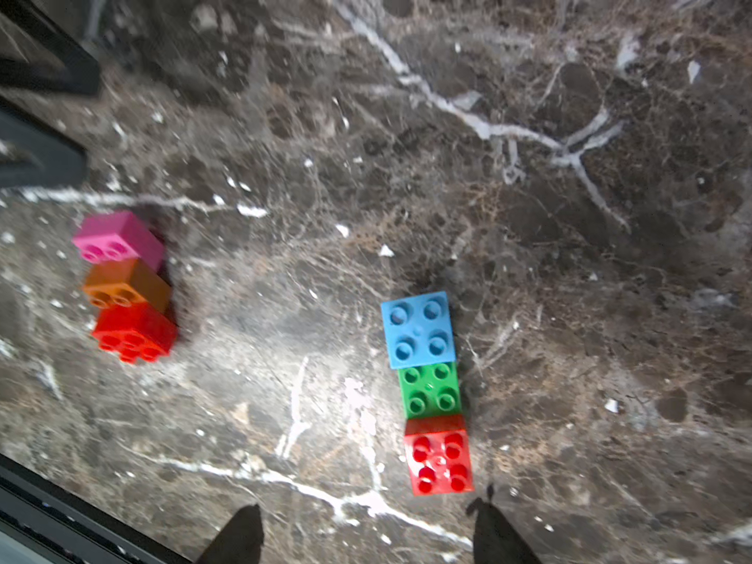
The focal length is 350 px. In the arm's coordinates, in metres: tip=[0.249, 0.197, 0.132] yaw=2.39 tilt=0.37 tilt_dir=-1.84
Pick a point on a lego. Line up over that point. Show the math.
Lego: at (430, 390)
Going straight down, the gripper lands at: (396, 391)
Gap right in the image ≈ 0.019 m
Gap up in the image ≈ 0.001 m
Image right, in the arm's axes = (cos(yaw), sin(yaw)) = (cos(2.39), sin(2.39)) = (-0.731, 0.683)
Image up, in the arm's axes = (-sin(yaw), cos(yaw)) = (-0.683, -0.731)
Move = gap right * image right + gap up * image up = 0.019 * (-0.731, 0.683) + 0.001 * (-0.683, -0.731) = (-0.015, 0.012) m
Goal = tip + move = (0.249, 0.197) + (-0.015, 0.012) = (0.234, 0.209) m
Length of the move = sqrt((-0.015)^2 + 0.012^2) = 0.019 m
Lined up before moving (within 0.02 m)? 0.019 < 0.02, so yes
